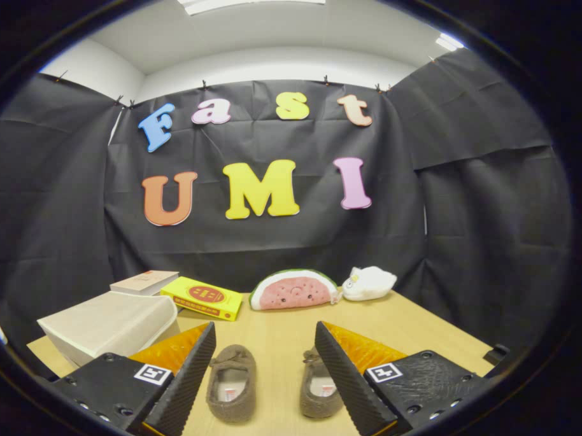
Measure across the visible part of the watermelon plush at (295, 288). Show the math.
Real size: about 27.8 cm
Edge pixels: (252, 293), (335, 285)
Size in pixels = sqrt((335 - 252)^2 + (293 - 285)^2) = 83 px
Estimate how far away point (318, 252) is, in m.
0.96
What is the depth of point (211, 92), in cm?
101.7
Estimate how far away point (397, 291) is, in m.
0.95
